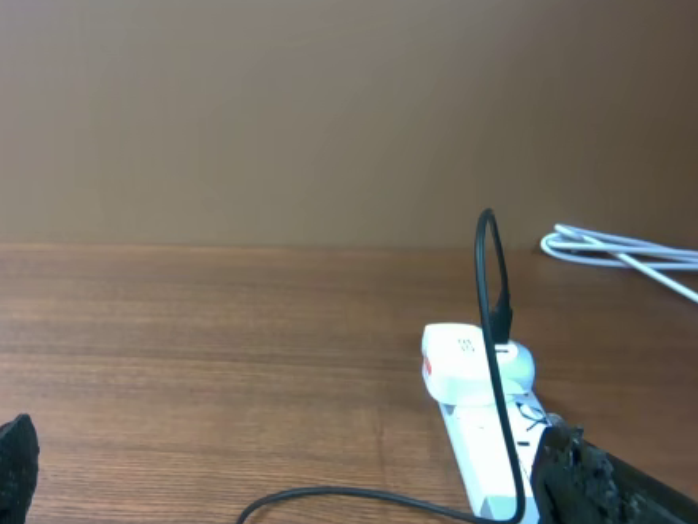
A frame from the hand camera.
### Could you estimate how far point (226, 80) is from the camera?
Approximately 55.0 cm

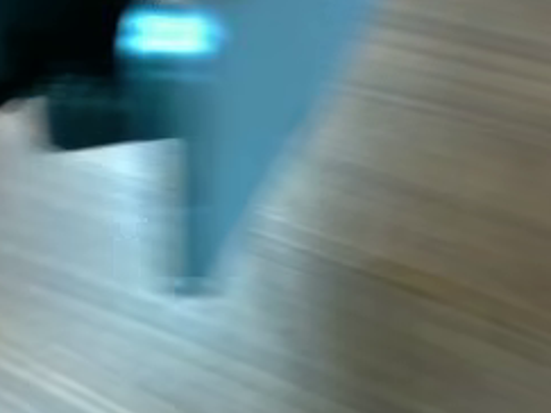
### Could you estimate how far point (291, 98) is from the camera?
Approximately 17.2 cm

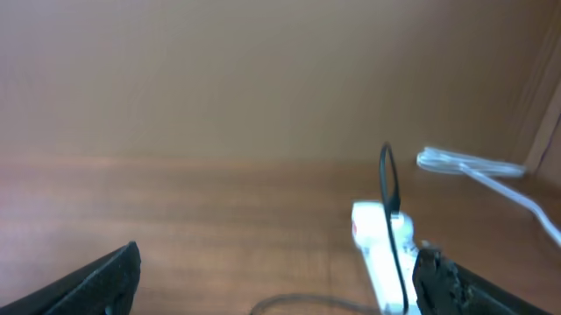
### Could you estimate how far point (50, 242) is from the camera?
Approximately 38.7 cm

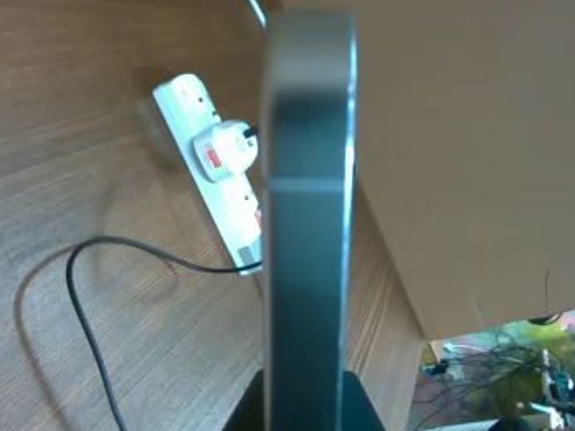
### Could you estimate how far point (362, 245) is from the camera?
Approximately 84.3 cm

